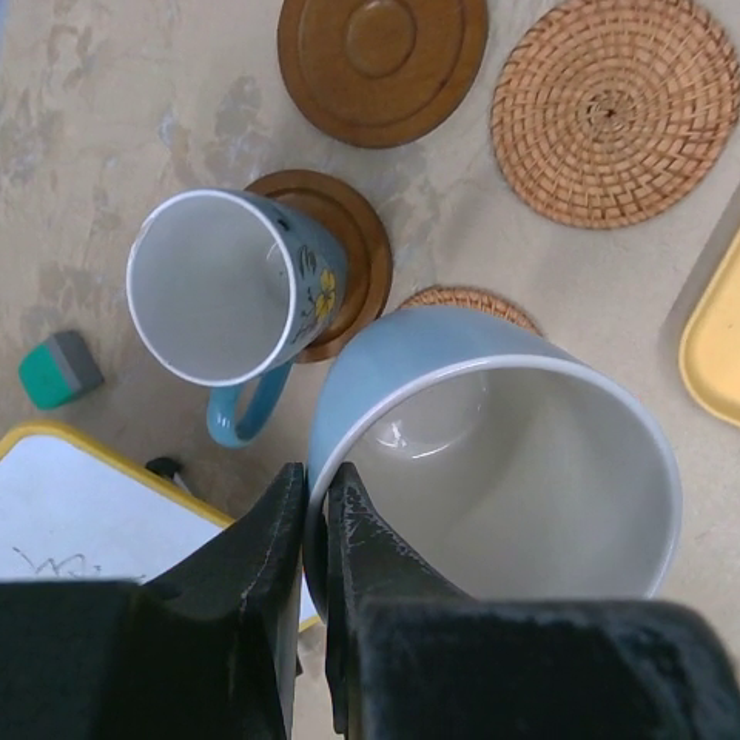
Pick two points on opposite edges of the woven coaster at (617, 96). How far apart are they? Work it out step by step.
Real size ≈ 10.8 cm
Edges: (492, 114), (739, 114)
Size in pixels = 739 − 492 = 247 px
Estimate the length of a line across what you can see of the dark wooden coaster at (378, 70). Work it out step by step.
Real size ≈ 10.4 cm
Edges: (282, 74), (475, 74)
Size in pixels = 475 − 282 = 193 px
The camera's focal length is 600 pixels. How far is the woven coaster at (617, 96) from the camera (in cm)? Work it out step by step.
Distance = focal length × real size ÷ size in pixels = 600 × 10.8 ÷ 247 = 26.2 cm
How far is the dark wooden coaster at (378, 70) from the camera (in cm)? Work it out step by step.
Distance = focal length × real size ÷ size in pixels = 600 × 10.4 ÷ 193 = 32.3 cm
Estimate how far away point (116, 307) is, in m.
0.41
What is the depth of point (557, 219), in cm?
29.6
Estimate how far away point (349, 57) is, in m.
0.31
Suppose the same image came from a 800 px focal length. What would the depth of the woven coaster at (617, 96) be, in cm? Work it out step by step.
Distance = focal length × real size ÷ size in pixels = 800 × 10.8 ÷ 247 = 35.0 cm
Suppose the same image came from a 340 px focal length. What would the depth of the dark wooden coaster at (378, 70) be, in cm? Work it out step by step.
Distance = focal length × real size ÷ size in pixels = 340 × 10.4 ÷ 193 = 18.3 cm
